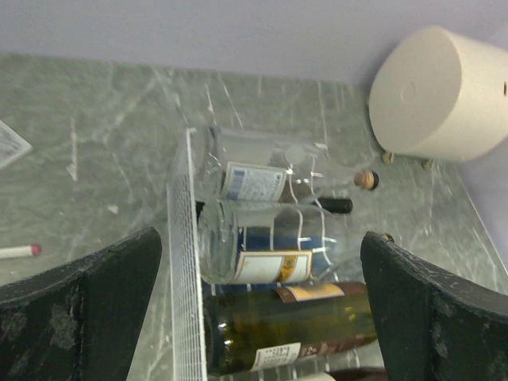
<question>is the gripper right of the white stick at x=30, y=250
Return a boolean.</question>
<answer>true</answer>
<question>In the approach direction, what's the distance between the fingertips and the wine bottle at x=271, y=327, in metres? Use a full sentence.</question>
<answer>Measured along the approach axis, the fingertips are short of the wine bottle at x=271, y=327 by 0.022 m.</answer>
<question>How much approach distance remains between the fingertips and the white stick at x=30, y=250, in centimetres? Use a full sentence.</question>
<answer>The white stick at x=30, y=250 lies ahead of the gripper tips, along the gripper axis, by 12.0 cm.</answer>
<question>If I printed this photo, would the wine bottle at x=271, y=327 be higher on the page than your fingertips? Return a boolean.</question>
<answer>False.</answer>
